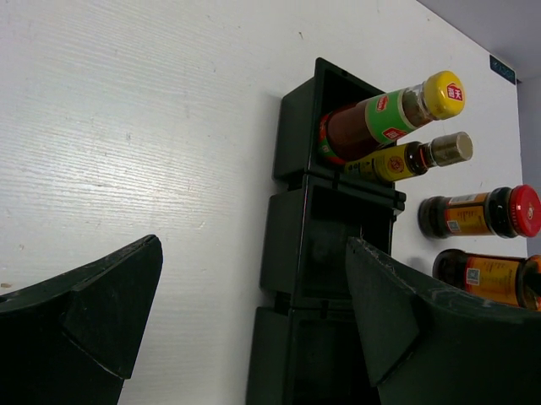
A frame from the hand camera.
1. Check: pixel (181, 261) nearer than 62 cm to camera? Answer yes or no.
Yes.
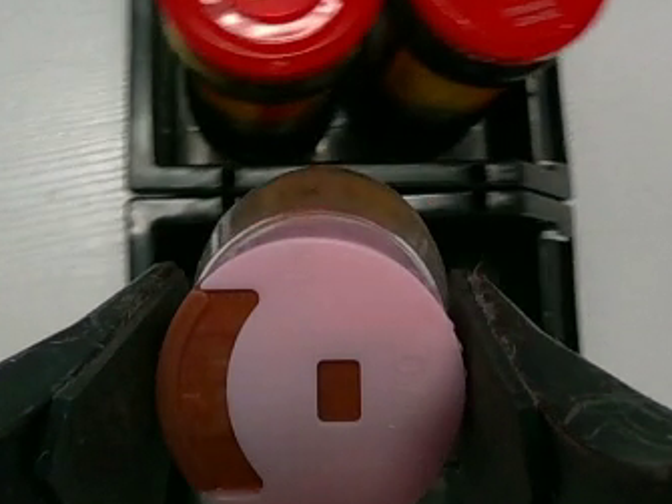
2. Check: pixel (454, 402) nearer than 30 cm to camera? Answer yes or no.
Yes.
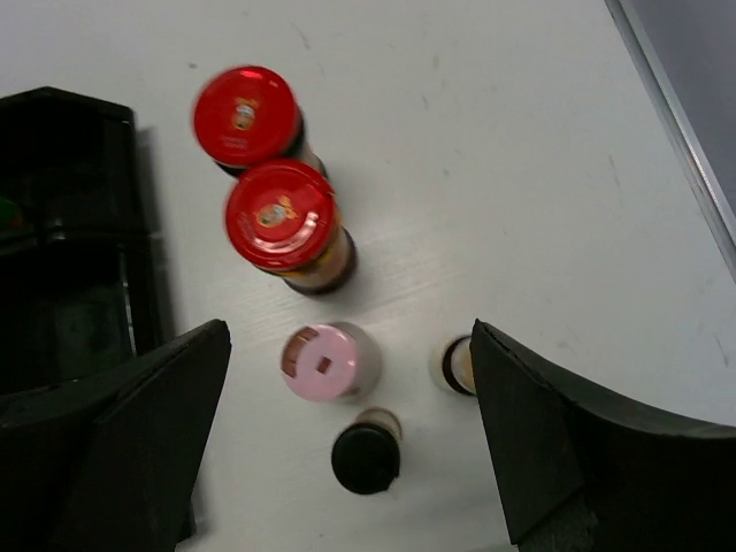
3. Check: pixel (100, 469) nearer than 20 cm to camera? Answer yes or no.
Yes.
